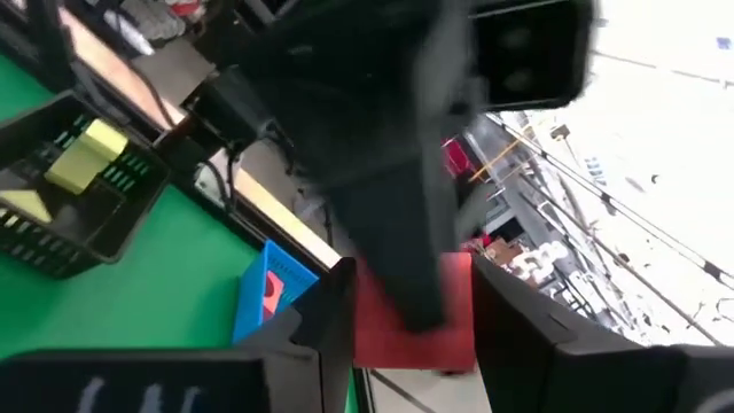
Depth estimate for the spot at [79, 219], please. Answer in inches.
12.1 inches
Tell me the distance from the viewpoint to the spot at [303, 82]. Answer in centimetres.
9.2 centimetres
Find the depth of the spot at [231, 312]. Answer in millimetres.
394 millimetres
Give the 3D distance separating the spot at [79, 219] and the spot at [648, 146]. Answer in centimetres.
408.1 centimetres
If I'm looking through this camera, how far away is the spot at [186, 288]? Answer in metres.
0.363 metres
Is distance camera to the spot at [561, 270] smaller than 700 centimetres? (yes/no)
Yes
